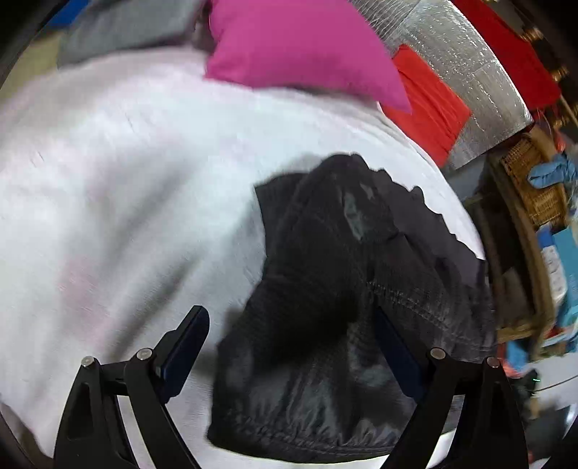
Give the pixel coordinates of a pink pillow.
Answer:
(307,47)

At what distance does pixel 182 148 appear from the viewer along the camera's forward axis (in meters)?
0.160

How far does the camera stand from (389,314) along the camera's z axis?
0.319ft

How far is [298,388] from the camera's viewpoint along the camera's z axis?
89 mm

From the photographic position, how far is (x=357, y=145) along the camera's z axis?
315 mm

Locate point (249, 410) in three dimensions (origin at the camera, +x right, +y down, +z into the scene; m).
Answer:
(-0.018, 0.075, 0.081)

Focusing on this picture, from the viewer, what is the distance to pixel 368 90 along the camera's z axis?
0.286 metres

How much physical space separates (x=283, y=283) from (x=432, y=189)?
0.513 m

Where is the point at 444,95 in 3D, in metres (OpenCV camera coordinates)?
(0.581, -0.572, 0.525)

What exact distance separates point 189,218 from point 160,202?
0.025 meters

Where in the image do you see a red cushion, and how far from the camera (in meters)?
[430, 101], 0.536 meters

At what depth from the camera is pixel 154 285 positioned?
11.8 cm

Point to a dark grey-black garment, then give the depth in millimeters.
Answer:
[343,289], 113 millimeters

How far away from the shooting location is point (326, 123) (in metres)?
0.293

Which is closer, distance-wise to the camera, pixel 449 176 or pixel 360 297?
pixel 360 297

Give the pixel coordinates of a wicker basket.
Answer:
(545, 205)

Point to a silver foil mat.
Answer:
[470, 72]

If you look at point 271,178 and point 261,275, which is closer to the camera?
point 261,275

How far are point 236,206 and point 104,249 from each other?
104 millimetres

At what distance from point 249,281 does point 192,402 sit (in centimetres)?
9.2

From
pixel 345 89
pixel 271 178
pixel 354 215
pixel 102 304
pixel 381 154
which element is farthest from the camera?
pixel 381 154

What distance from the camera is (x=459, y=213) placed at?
0.552 meters
